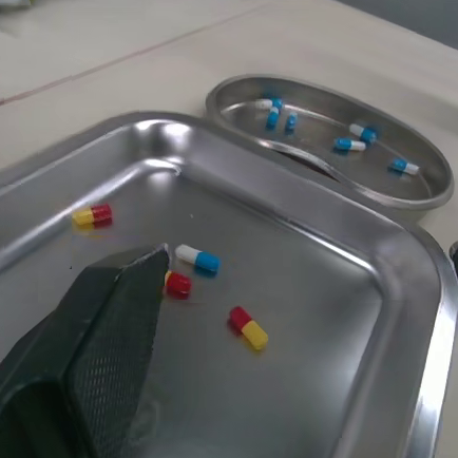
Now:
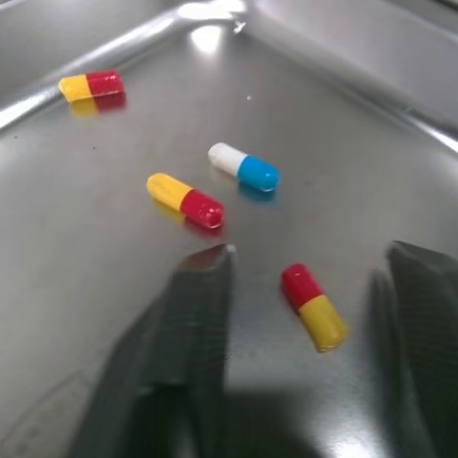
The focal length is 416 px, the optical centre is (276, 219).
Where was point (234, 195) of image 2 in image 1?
[193, 275]
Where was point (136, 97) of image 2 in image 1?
[119, 220]
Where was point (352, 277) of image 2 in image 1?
[267, 312]
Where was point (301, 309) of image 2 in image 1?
[242, 330]
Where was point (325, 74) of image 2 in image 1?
[235, 200]
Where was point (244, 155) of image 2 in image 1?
[198, 251]
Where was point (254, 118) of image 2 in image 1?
[198, 229]
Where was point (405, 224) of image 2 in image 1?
[291, 282]
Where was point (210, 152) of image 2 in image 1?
[176, 250]
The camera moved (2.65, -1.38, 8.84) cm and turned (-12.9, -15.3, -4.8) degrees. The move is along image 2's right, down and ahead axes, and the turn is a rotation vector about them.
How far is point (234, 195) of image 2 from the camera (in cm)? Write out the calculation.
Match in image 1: (193, 275)
Lens distortion: small
Without the rotation = (193, 275) rotated by (12.9, 15.3, 4.8) degrees = (305, 178)
Shift in x = 305 - 234 = 71 px
Pixels from centre = 305 - 276 = 29 px
Depth = (focal length * move right - pixels from centre * move ahead) / shift = (416 * 2.65 - 29 * 8.84) / 71 = (1102.4 - 256.36) / 71 = 846.04 / 71 = 11.9 cm
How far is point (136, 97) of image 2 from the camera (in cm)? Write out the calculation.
Match in image 1: (119, 220)
Lens distortion: small
Without the rotation = (119, 220) rotated by (12.9, 15.3, 4.8) degrees = (239, 119)
Shift in x = 239 - 136 = 103 px
Pixels from centre = 239 - 276 = -37 px
Depth = (focal length * move right - pixels from centre * move ahead) / shift = (416 * 2.65 - (-37) * 8.84) / 103 = (1102.4 - (-327.08)) / 103 = 1429.48 / 103 = 13.9 cm
